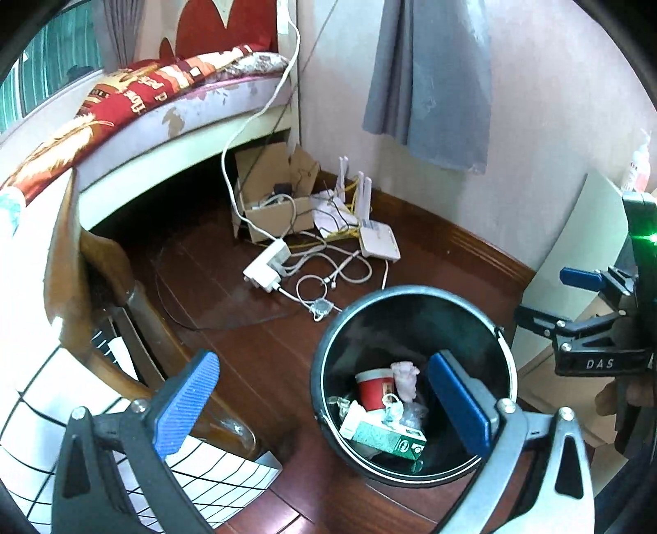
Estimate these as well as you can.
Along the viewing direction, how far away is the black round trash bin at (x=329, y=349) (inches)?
about 10.3 inches
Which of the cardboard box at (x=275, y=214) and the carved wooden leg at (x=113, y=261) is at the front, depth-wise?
the carved wooden leg
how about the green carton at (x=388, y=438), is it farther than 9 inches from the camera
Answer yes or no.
yes
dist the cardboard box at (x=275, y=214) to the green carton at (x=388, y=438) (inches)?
about 24.5 inches
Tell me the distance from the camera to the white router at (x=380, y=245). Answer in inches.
about 26.7 inches
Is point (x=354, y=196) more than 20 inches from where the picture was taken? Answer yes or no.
yes
